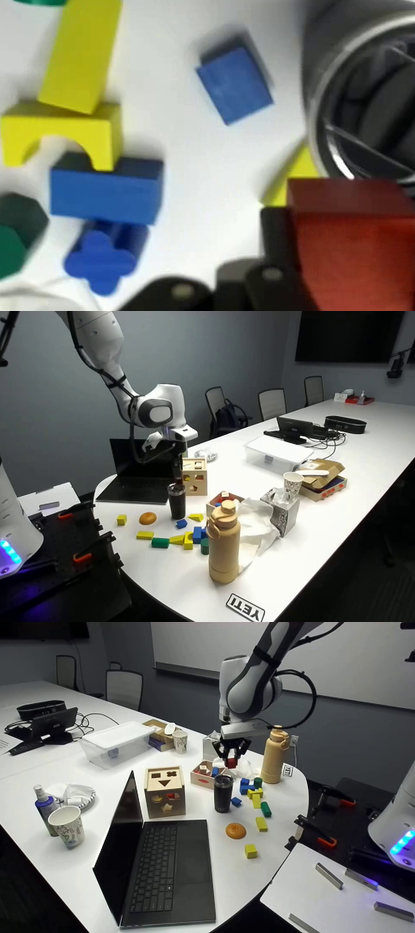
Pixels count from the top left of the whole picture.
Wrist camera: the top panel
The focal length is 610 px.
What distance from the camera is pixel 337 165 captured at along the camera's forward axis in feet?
0.709

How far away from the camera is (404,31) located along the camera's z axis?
19.7 cm

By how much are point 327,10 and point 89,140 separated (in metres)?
0.146

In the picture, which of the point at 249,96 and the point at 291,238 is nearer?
the point at 291,238

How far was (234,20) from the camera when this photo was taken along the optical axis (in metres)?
0.338

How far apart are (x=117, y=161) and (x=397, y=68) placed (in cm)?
19.7

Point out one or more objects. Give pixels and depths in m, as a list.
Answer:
- red block [355, 257]: 0.145 m

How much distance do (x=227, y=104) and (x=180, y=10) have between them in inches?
2.26

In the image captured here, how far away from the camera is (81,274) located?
1.160 feet

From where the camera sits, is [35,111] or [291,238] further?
[35,111]

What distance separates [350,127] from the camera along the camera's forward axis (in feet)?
0.696

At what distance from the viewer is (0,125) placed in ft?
1.119

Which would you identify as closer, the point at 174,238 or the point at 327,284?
the point at 327,284

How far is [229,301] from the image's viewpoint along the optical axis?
0.408 feet

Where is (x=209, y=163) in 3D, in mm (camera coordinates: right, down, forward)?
(1, 5, 367)

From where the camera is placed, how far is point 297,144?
35.9 cm

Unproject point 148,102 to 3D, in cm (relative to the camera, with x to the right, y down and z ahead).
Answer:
(-3.4, -3.1, 35.9)

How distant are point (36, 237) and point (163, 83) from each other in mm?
119
